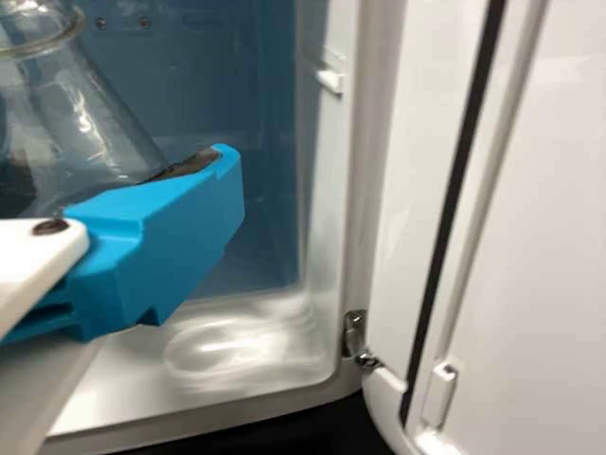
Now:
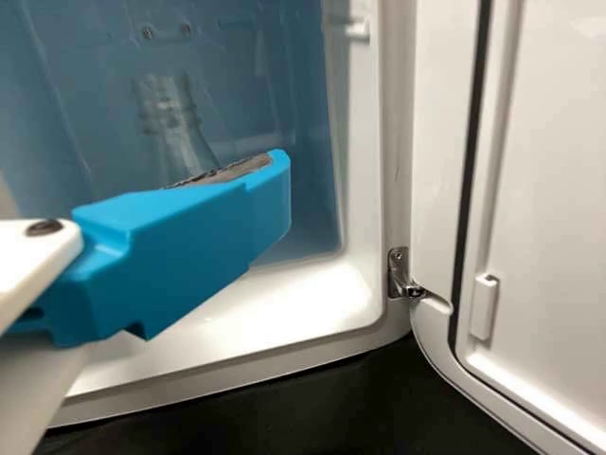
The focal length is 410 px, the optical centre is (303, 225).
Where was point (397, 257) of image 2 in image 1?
[354, 319]
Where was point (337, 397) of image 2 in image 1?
[277, 452]
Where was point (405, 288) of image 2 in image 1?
[360, 357]
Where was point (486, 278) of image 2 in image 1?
[444, 368]
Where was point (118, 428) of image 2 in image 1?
out of view
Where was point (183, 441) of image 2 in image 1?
out of view
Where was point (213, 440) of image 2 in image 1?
out of view
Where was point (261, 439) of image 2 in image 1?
out of view
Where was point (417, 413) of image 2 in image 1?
out of view
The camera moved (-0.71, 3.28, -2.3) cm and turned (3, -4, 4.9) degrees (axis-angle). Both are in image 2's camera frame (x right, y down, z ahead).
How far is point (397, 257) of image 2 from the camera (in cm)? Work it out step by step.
In image 1: (354, 319)
Lens distortion: small
Without the rotation = (354, 319) rotated by (-3, 4, -4.9) degrees = (393, 337)
Shift in y = 337 − 257 = 80 px
Pixels from centre = 337 − 225 = 112 px
Depth = (focal length × move down − pixels from centre × move ahead) ÷ shift = (410 × 3.28 − 112 × (-2.3)) ÷ 80 = (1344.8 − (-257.6)) ÷ 80 = 1602.4 ÷ 80 = 20.0 cm
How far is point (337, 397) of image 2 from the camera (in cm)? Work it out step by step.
In image 1: (277, 452)
Lens distortion: small
Without the rotation = (277, 452) rotated by (-3, 4, -4.9) degrees = (326, 481)
Shift in y = 481 − 397 = 84 px
Pixels from centre = 481 − 225 = 256 px
Depth = (focal length × move down − pixels from centre × move ahead) ÷ shift = (410 × 3.28 − 256 × (-2.3)) ÷ 84 = (1344.8 − (-588.8)) ÷ 84 = 1933.6 ÷ 84 = 23.0 cm
